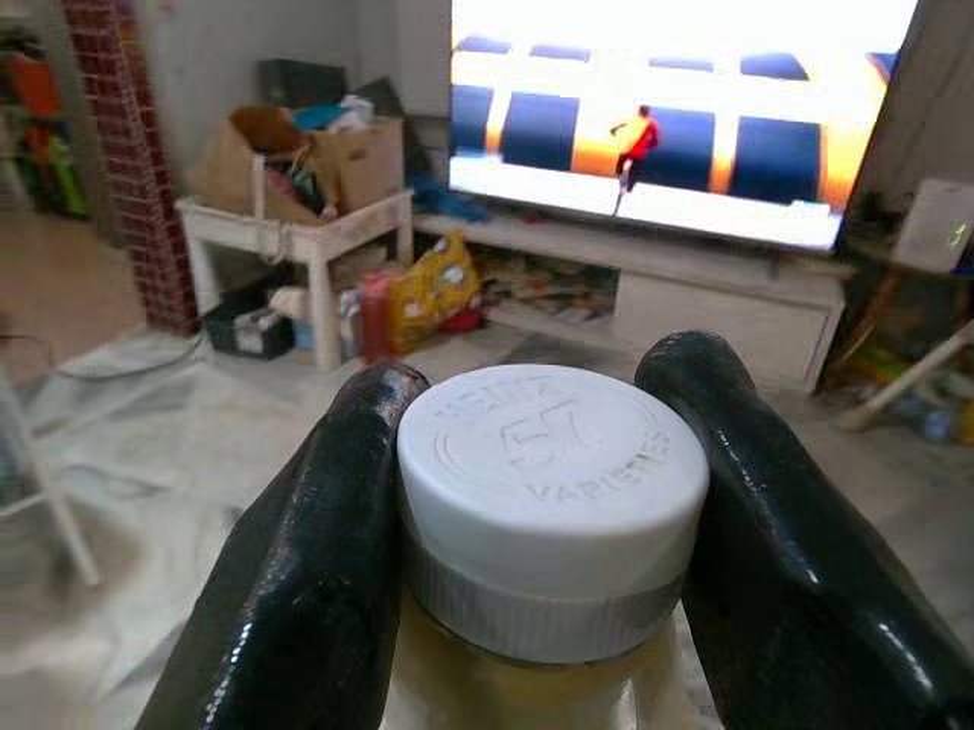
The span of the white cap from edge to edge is 0.031 m.
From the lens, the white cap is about 0.064 m away.
